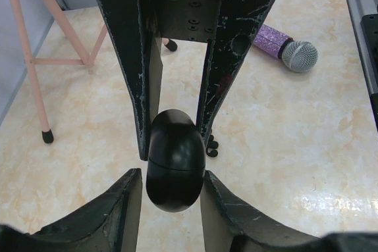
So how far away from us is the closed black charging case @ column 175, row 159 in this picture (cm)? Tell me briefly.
Maybe 11.2 cm.
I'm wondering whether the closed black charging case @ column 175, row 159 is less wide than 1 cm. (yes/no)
no
